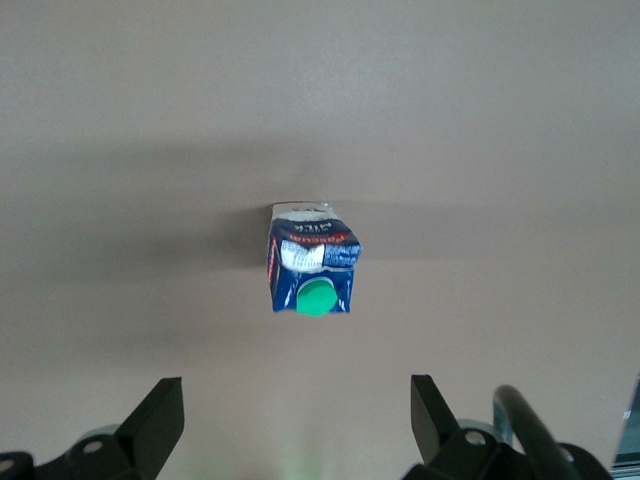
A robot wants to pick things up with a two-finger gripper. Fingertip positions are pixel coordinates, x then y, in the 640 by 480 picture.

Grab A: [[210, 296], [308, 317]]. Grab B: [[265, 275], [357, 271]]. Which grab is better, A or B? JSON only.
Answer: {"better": "B", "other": "slips"}

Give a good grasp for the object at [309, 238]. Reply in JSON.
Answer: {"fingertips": [[264, 268], [360, 273]]}

